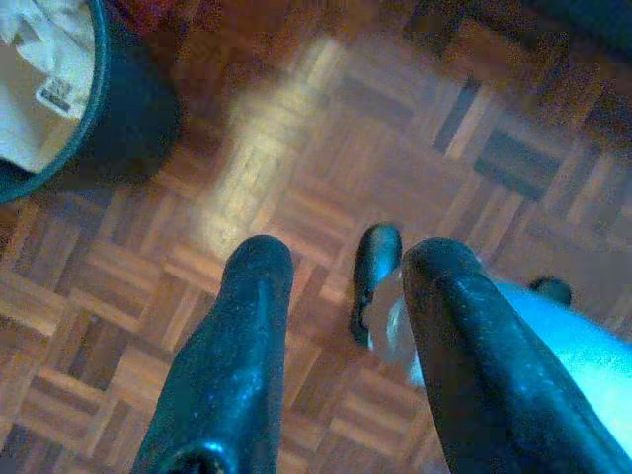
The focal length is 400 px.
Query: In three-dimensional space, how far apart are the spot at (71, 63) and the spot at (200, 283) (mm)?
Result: 352 mm
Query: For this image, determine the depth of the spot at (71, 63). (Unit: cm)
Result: 48.1 cm
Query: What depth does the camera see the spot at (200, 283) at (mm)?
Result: 652 mm
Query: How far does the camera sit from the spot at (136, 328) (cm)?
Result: 66.3 cm
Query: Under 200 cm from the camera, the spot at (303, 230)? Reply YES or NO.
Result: YES
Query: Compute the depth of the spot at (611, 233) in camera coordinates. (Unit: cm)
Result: 64.3 cm
